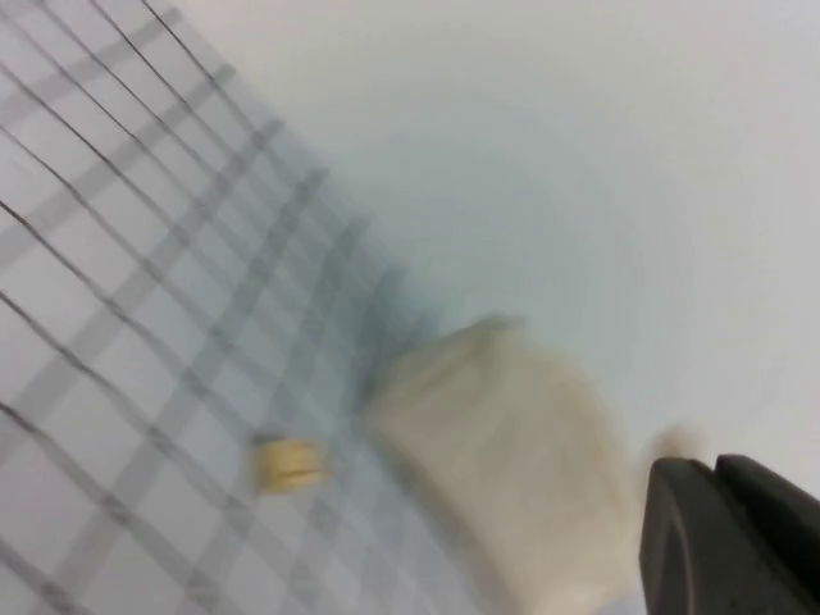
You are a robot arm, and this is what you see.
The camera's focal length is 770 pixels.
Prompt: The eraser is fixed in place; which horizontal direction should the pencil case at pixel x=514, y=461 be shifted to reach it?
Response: left

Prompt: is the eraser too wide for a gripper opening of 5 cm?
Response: no

